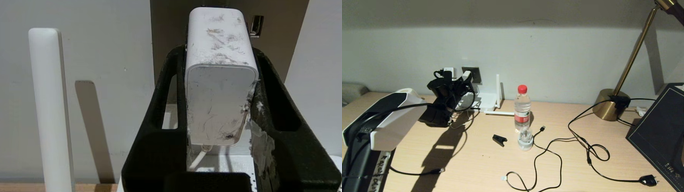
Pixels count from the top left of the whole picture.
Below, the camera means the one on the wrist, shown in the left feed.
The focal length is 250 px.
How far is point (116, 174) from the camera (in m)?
0.22
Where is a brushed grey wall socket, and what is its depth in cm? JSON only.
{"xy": [285, 20], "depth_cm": 14.1}
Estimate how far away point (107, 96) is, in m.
0.17
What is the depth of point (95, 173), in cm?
21.8
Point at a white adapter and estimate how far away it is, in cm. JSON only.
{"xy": [221, 77], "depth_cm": 9.7}
